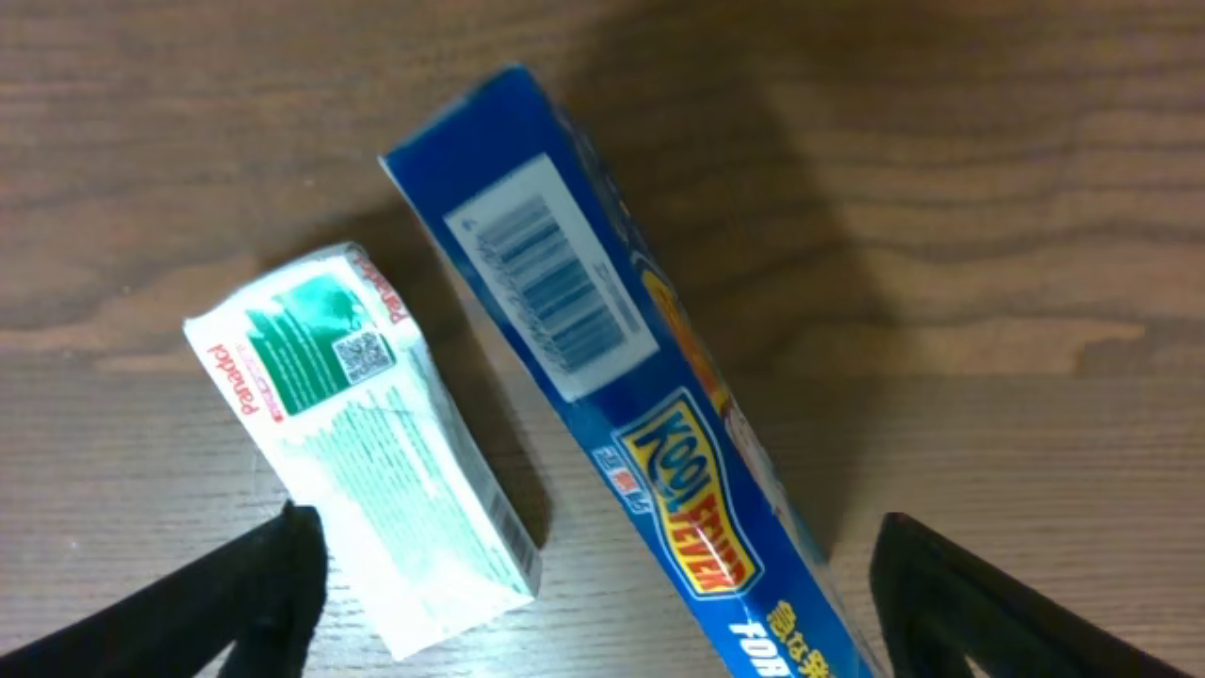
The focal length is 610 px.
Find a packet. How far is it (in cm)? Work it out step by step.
Position in the image: (307, 345)
Endpoints: (266, 277), (487, 620)
Size in the image = √((487 - 266)² + (620 - 277)²) = 408 px
Real size ≈ 11.9 cm
Depth = focal length · real size / size in the image = 610 · 11.9 / 408 = 17.8 cm
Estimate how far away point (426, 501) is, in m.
0.18
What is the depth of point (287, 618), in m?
0.08
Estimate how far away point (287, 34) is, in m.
0.18
